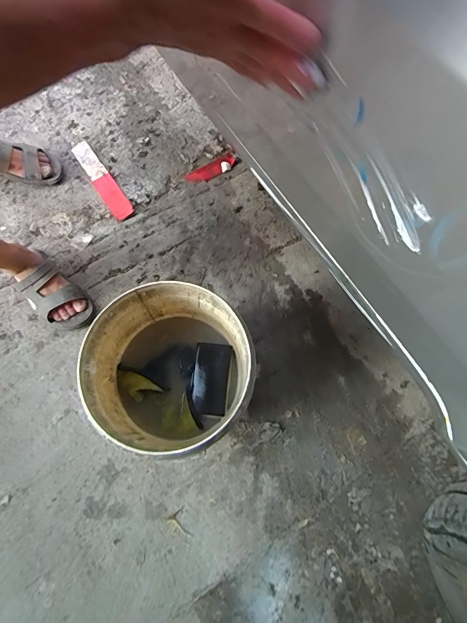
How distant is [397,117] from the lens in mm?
242

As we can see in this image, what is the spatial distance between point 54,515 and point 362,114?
0.81 meters

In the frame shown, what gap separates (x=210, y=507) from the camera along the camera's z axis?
73.4 centimetres

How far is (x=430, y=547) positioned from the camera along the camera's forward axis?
1.982 ft

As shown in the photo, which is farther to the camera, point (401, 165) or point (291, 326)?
point (291, 326)

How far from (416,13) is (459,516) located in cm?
55.6

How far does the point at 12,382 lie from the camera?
80.7cm

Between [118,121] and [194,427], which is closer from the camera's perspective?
[194,427]

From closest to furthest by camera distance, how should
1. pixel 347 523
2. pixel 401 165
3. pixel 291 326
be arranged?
pixel 401 165 < pixel 347 523 < pixel 291 326

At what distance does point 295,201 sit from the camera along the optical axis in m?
0.50

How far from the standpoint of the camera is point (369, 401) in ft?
2.63

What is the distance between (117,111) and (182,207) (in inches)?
15.47

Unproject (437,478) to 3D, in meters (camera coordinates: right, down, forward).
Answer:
(0.398, 0.324, 0.758)

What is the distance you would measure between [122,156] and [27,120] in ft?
1.10

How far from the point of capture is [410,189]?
269 mm

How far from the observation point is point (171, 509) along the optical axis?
73.3cm

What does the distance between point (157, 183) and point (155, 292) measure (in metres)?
0.47

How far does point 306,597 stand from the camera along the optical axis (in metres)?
0.69

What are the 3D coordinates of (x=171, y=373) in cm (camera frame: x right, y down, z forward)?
(-11.7, 11.5, 71.8)

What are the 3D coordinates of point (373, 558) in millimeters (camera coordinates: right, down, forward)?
(254, 448, 717)

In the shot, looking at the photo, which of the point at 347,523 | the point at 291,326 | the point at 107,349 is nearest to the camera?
the point at 107,349

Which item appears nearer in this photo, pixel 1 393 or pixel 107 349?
pixel 107 349

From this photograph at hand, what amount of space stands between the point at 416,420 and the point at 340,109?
2.291 ft
